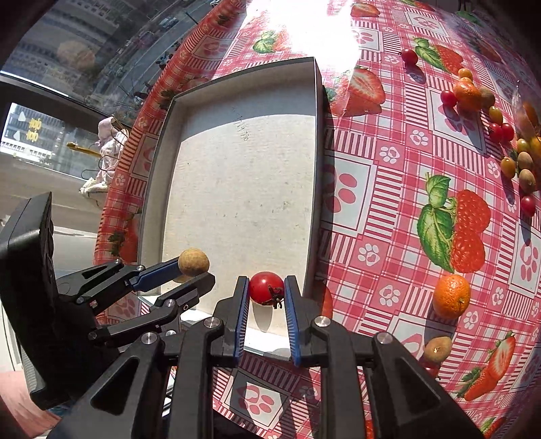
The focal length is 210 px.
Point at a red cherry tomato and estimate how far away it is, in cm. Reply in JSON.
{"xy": [265, 285], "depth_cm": 12.2}
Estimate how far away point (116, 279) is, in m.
0.139
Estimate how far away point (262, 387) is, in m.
0.182
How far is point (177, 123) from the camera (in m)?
0.253
